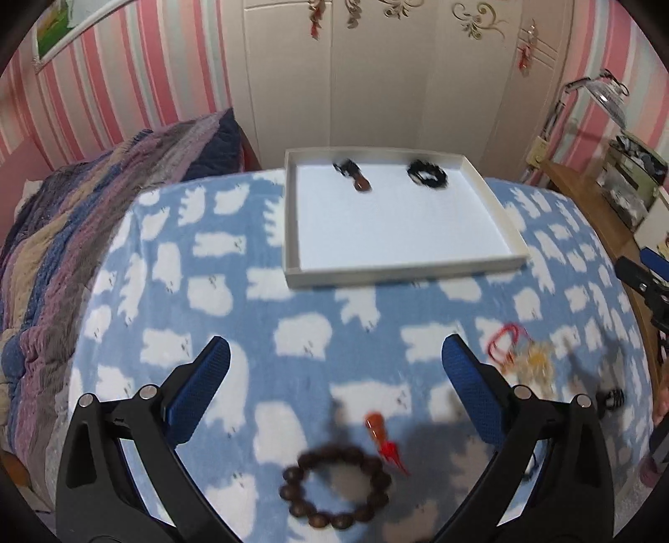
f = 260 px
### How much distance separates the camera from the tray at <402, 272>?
27.4 centimeters.

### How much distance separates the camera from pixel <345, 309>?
27.1 centimeters.

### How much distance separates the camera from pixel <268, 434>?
19.2 centimeters.

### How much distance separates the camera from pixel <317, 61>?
73.5 centimeters.

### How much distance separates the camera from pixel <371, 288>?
28.6 centimeters.

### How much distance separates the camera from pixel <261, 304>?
26.8 centimeters.

